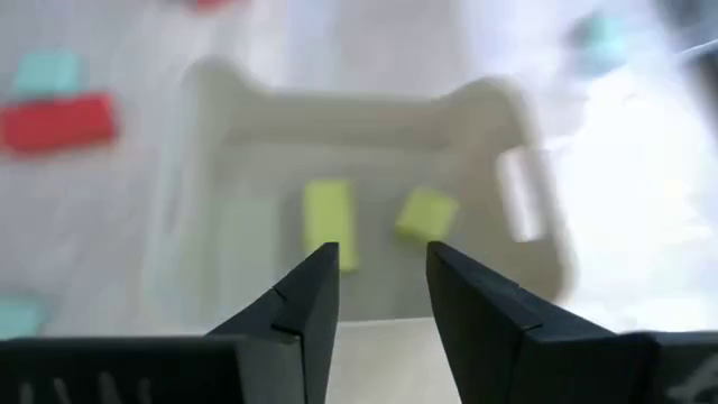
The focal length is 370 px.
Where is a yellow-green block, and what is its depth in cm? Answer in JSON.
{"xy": [328, 192], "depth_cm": 23.1}
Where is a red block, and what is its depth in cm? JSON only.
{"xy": [71, 122], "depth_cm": 22.9}
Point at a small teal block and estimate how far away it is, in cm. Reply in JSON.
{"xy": [48, 69], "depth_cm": 23.9}
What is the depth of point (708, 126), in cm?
35.7
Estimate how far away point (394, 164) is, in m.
0.272
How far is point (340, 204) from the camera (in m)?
0.224
